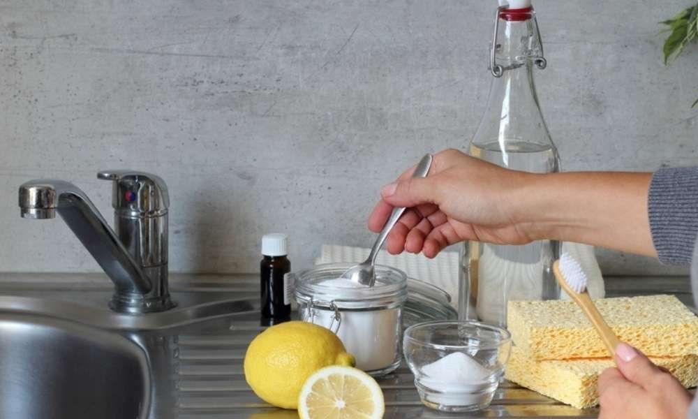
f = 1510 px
Check: the wooden toothbrush at column 582, row 297 nearer than 7 feet to camera?
=> Yes
Check: the essential oil bottle at column 275, row 279 nearer than 8 feet to camera?
=> Yes
Check: the glass jar at column 356, row 312 nearer than 9.2 feet to camera?
=> Yes
